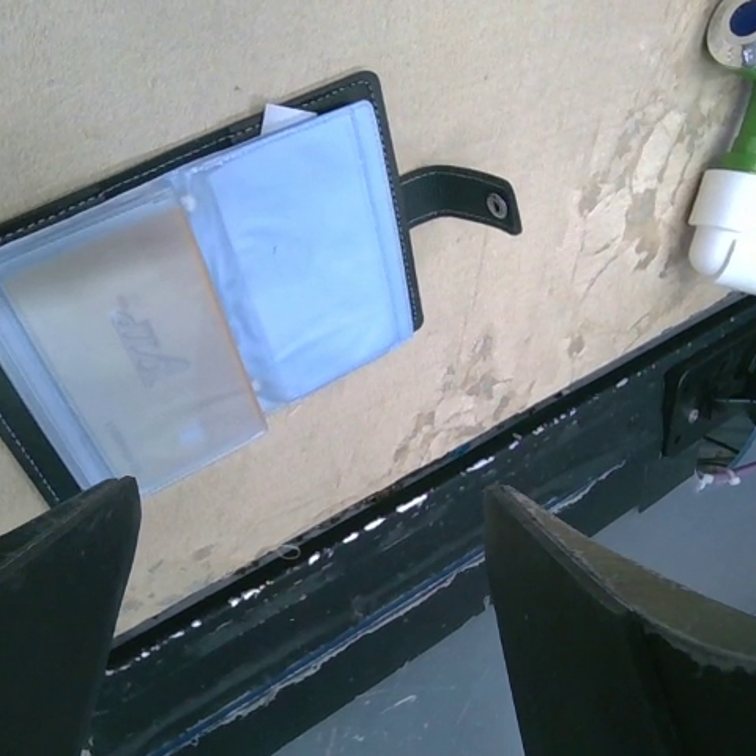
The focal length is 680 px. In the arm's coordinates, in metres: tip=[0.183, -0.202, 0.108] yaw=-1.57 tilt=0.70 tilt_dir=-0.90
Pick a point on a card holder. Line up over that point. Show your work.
Card holder: at (210, 339)
Where the gripper would land: (162, 360)
Error right in the picture: about 0.016 m
Error up in the picture: about 0.004 m
Picture right, in the arm's axes = (cos(yaw), sin(yaw)) = (cos(-1.57), sin(-1.57)) = (0.001, -1.000)
Picture up, in the arm's axes = (-sin(yaw), cos(yaw)) = (1.000, 0.001)
Move = error right * picture right + error up * picture up = 0.016 * (0.001, -1.000) + 0.004 * (1.000, 0.001) = (0.004, -0.016) m
Goal = tip + move = (0.183, -0.202) + (0.004, -0.016) = (0.187, -0.218) m
Distance to move = sqrt(0.004^2 + (-0.016)^2) = 0.016 m
Lined up before moving (within 0.02 m)? 0.016 < 0.02, so yes
